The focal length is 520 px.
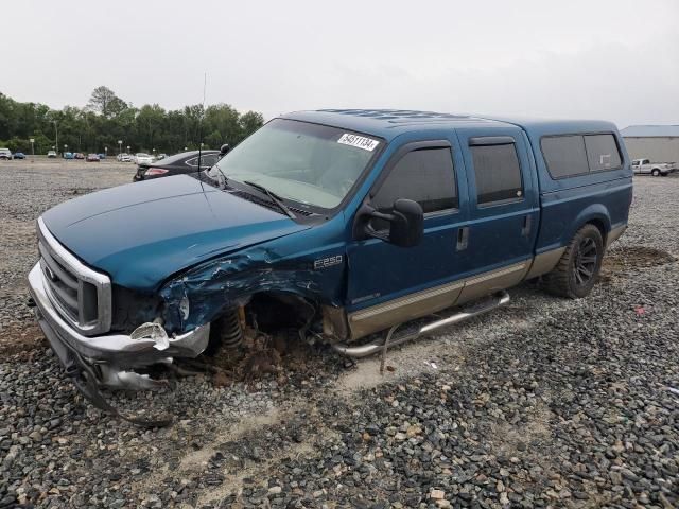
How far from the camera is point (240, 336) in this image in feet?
11.9

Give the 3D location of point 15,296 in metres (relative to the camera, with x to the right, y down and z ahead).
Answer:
(-3.30, 0.43, 5.27)

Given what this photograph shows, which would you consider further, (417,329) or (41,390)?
(417,329)

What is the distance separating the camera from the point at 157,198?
3.77 meters

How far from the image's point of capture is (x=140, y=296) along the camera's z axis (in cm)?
294

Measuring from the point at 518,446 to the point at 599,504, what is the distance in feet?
1.82

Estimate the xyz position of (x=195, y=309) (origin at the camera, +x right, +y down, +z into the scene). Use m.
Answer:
(-0.84, 0.32, 3.01)

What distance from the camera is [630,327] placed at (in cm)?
534

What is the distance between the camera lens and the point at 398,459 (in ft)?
10.2

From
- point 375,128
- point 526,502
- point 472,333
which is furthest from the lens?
point 472,333

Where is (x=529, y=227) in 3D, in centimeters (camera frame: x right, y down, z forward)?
(182, -26, 495)

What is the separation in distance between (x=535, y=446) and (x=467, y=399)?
61 cm

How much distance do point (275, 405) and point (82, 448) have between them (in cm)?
118

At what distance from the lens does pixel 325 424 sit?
3391 mm

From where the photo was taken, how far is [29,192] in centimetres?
1514

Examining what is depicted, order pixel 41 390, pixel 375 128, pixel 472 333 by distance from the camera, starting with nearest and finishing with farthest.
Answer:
pixel 41 390 → pixel 375 128 → pixel 472 333

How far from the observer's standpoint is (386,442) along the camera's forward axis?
3266mm

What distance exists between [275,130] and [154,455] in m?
2.94

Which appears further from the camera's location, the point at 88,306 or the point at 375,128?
the point at 375,128

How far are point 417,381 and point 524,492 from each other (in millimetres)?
1231

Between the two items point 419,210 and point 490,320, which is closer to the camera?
point 419,210

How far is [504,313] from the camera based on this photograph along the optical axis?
5551 mm

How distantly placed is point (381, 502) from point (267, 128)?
135 inches
